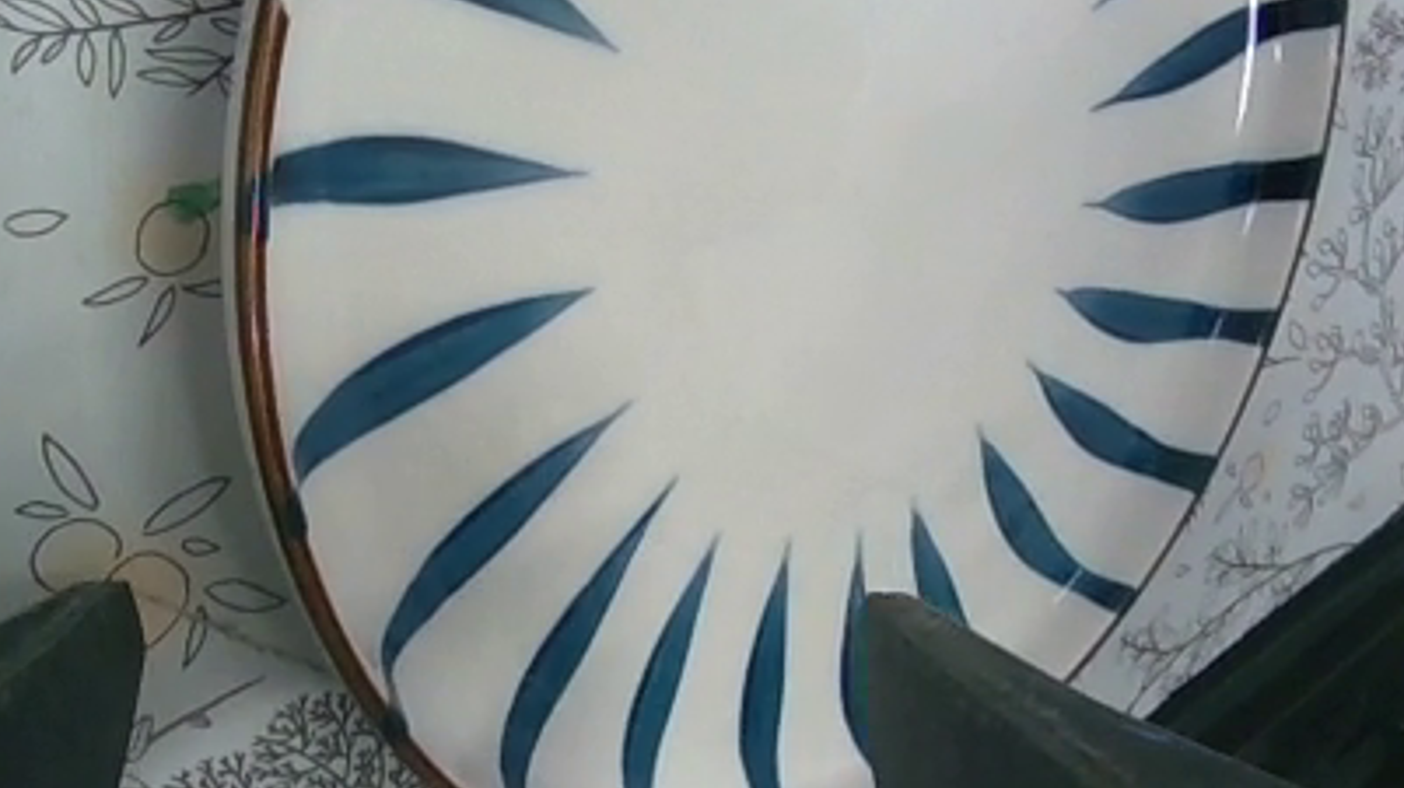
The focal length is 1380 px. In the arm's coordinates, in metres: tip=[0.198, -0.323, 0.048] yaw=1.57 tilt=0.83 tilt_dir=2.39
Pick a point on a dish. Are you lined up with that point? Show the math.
Dish: at (793, 50)
Going straight down, the gripper lands at: (404, 572)
Offset right in the image ~ 0.060 m
Offset up in the image ~ 0.059 m
Image right, in the arm's axes = (cos(yaw), sin(yaw)) = (cos(1.57), sin(1.57)) = (0.001, 1.000)
Image up, in the arm's axes = (-sin(yaw), cos(yaw)) = (-1.000, 0.001)
Move = offset right * image right + offset up * image up = 0.060 * (0.001, 1.000) + 0.059 * (-1.000, 0.001) = (-0.059, 0.060) m
New position = tip + move = (0.198, -0.323) + (-0.059, 0.060) = (0.139, -0.263) m
Distance to move = sqrt((-0.059)**2 + 0.060**2) = 0.084 m
Lined up (within 0.02 m)? 0.084 >= 0.02, so no
